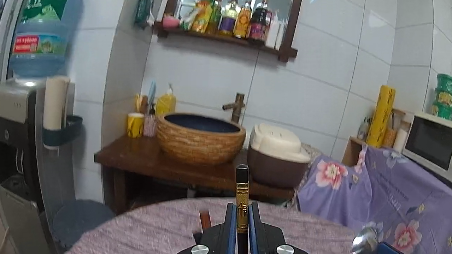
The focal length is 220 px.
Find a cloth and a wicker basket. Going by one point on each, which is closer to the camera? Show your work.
Cloth: at (148, 234), depth ≈ 41.2 cm
Wicker basket: at (188, 145), depth ≈ 75.6 cm
Depths: 41.2 < 75.6
Closer: cloth
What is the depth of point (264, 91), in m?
1.144
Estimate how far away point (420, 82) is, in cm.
88.2
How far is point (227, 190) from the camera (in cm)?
78.6
